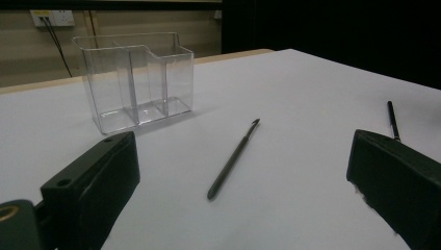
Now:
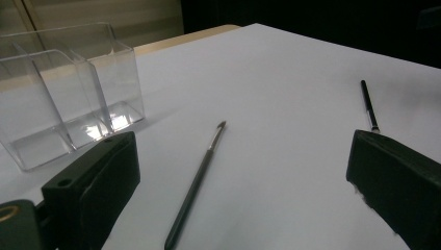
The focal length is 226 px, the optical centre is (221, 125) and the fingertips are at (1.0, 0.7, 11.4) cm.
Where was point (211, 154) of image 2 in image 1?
[246, 141]
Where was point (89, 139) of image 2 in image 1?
[149, 121]
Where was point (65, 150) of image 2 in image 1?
[132, 124]
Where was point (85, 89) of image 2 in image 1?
[151, 85]
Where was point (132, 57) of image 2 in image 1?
[191, 61]
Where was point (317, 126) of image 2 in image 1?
[341, 132]
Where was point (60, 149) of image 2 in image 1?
[129, 123]
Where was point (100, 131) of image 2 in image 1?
[158, 115]
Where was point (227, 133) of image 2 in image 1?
[260, 129]
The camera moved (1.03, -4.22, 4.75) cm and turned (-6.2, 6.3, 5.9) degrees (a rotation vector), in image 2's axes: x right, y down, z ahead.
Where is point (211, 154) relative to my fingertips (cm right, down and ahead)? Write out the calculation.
Match in image 1: (246, 141)
Lens distortion: small
Corrected for the turn = (246, 141) rotated by (6.2, -6.3, -5.9) degrees = (221, 115)
Shift in y = 115 − 154 = -39 px
Pixels from centre = 115 − 125 = -10 px
Depth = (focal length × move down − pixels from centre × move ahead) ÷ shift = (226 × (-4.22) − (-10) × 4.75) ÷ (-39) = (-953.72 − (-47.5)) ÷ (-39) = -906.22 ÷ (-39) = 23.2 cm
Right of the camera ≈ -0.9 cm
Down from the camera ≈ 3.1 cm
From the fingertips = (right, down, depth) − fingertips = (-0.9, 3.1, 23.2) − (1.0, 0.7, 11.4) = (-1.9, 2.4, 11.8) cm
Would the fingertips close on that exact spot? no
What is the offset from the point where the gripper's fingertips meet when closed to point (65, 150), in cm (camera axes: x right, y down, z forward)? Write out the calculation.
Match in image 1: (132, 124)
Lens distortion: small
Corrected for the turn = (132, 124) rotated by (6.2, -6.3, -5.9) degrees = (101, 110)
Shift in y = 110 − 150 = -40 px
Pixels from centre = 110 − 125 = -15 px
Depth = (focal length × move down − pixels from centre × move ahead) ÷ shift = (226 × (-4.22) − (-15) × 4.75) ÷ (-40) = (-953.72 − (-71.25)) ÷ (-40) = -882.47 ÷ (-40) = 22.1 cm
Right of the camera ≈ -15.4 cm
Down from the camera ≈ 2.5 cm
From the fingertips = (right, down, depth) − fingertips = (-15.4, 2.5, 22.1) − (1.0, 0.7, 11.4) = (-16.4, 1.8, 10.7) cm
Would the fingertips close on that exact spot? no
